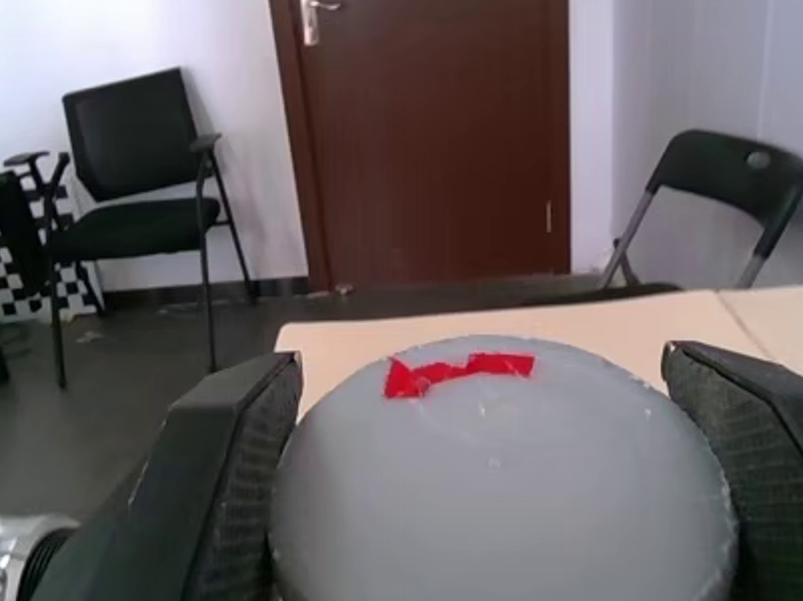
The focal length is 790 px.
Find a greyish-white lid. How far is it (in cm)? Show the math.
Location: (505, 547)
Edge pixels: (273, 544), (735, 544)
Apparent size = 735 − 273 = 462 px
Real size ≈ 4.6 cm
Depth = focal length × real size / apparent size = 790 × 4.6 / 462 = 7.9 cm
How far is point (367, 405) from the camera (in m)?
0.093
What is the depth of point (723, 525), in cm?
7.8
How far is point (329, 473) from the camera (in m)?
0.085
